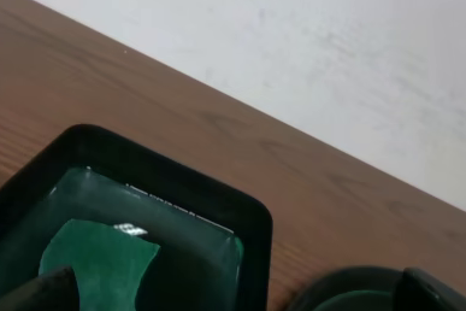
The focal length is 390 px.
Along where the gripper points, the separation between its tips and the green sponge at (107, 256) is 12.4 cm.
To line the gripper up with the green sponge at (107, 256), it needs to move 8.3 cm to the left.
